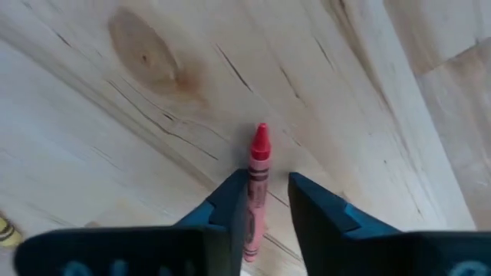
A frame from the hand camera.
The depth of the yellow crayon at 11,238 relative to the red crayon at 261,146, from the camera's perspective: farther.
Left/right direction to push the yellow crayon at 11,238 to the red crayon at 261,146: right.
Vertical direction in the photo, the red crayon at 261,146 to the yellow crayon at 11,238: down.
